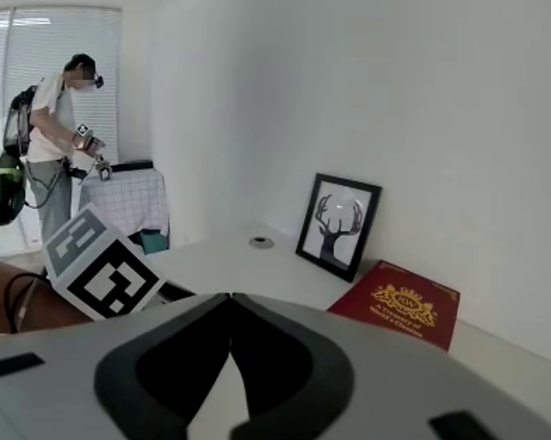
**Question:** In the actual world, the spot at pixel x=154, y=62 is how far from the spot at pixel x=324, y=114? I need it in m. Tell me briefly.
**Answer:** Just about 1.71 m.

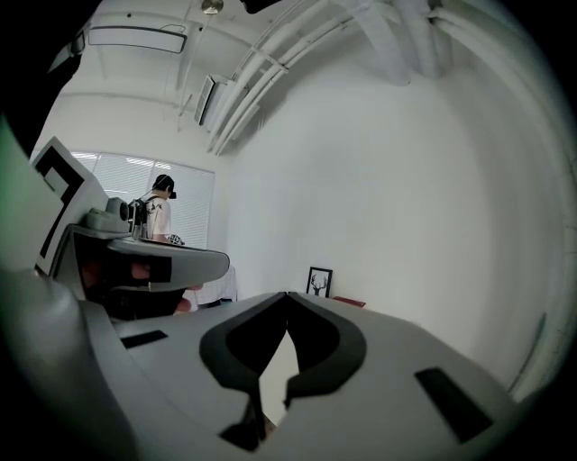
**Question:** In the actual world, the spot at pixel x=403, y=214 is how far from the spot at pixel x=354, y=258? I need it in m. Tell me briefly.
**Answer:** Just about 0.31 m.

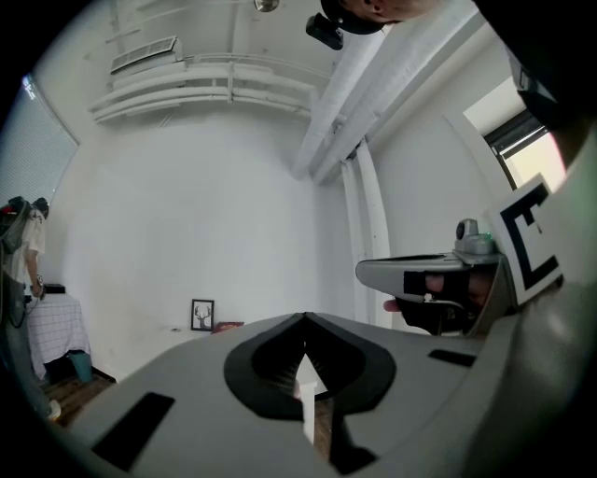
**Question:** In the actual world, the spot at pixel x=403, y=282 is how far from the spot at pixel x=181, y=316? I need it in m. Tell me briefly.
**Answer:** Just about 1.17 m.

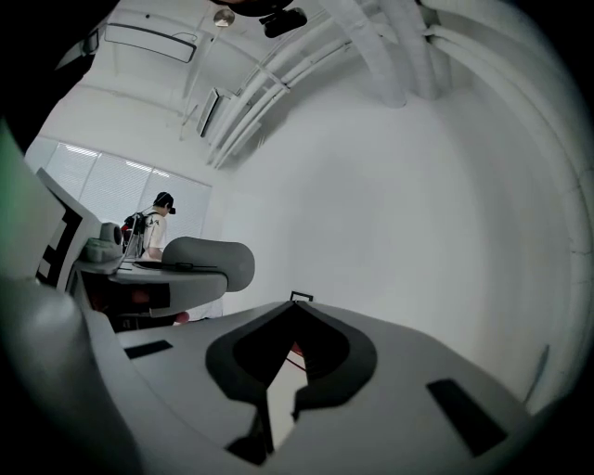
**Question:** In the actual world, the spot at pixel x=226, y=169 is how far from the spot at pixel x=390, y=164? I need it in m. Tell me briefly.
**Answer:** Just about 2.79 m.

